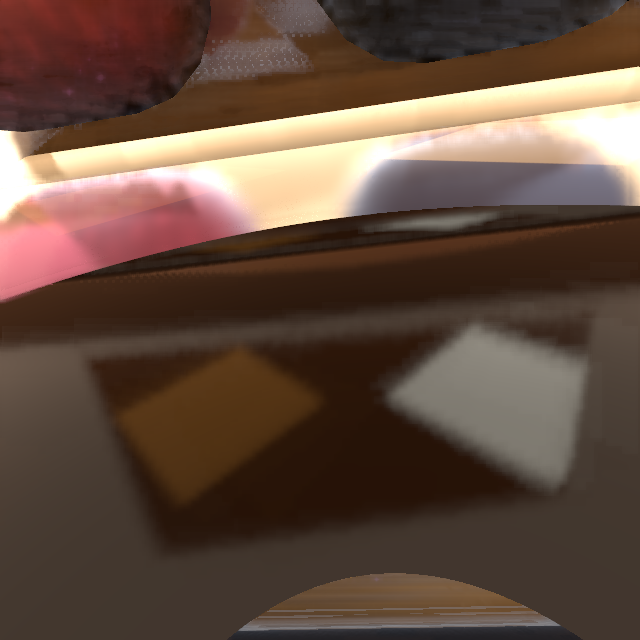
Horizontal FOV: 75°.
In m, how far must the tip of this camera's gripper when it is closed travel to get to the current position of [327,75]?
0.072

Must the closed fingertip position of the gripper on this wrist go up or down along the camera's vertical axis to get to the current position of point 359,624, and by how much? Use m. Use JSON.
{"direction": "down", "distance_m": 0.032}

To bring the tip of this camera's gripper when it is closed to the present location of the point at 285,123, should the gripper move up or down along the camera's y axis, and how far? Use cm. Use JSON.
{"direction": "up", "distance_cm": 5.4}

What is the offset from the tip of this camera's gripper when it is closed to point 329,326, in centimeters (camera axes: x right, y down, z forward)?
(0.3, -0.5, -9.6)

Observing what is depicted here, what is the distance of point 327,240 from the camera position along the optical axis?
0.051 m

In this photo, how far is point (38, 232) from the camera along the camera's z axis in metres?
0.025

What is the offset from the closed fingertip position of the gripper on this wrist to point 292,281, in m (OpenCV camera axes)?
(-0.001, -0.009, -0.087)

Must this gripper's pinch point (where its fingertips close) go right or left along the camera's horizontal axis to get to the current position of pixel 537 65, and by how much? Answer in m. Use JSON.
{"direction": "right", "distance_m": 0.055}

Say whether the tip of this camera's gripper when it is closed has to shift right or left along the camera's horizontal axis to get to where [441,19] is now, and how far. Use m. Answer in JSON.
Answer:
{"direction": "right", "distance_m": 0.020}

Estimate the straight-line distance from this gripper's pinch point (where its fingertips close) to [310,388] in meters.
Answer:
0.103

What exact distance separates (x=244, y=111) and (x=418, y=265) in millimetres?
87

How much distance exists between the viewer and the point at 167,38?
6.9 centimetres

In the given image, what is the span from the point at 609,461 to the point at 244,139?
0.098 m

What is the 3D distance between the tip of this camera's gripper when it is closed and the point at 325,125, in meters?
0.061

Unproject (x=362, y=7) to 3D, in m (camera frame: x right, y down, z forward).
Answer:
(0.006, -0.048, 0.064)

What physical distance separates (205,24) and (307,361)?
0.251ft

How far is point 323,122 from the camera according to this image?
0.328 feet

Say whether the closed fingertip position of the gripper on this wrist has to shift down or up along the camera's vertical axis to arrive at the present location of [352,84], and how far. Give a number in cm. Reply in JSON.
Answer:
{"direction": "up", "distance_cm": 6.4}

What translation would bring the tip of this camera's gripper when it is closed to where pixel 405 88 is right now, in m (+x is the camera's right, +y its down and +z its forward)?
(0.023, -0.063, -0.026)

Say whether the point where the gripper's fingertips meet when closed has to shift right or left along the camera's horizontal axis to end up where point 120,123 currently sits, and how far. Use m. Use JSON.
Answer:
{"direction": "left", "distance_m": 0.052}
